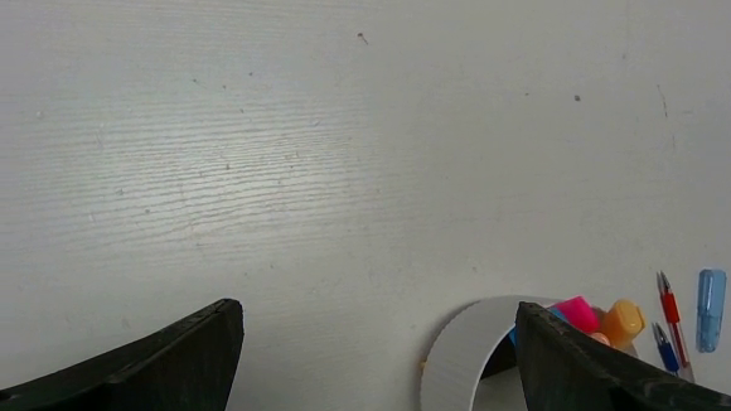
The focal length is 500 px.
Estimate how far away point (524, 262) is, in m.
0.426
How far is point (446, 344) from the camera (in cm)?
35.5
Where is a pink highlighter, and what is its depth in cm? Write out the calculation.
Pixel: (577, 312)
Opposite edges: (564, 300), (598, 328)
Apparent size = sqrt((598 - 564)^2 + (328 - 300)^2) = 44 px
Physical size: about 2.8 cm
Distance from the camera = focal length * physical size / apparent size = 500 * 2.8 / 44 = 31.8 cm
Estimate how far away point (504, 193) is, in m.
0.418
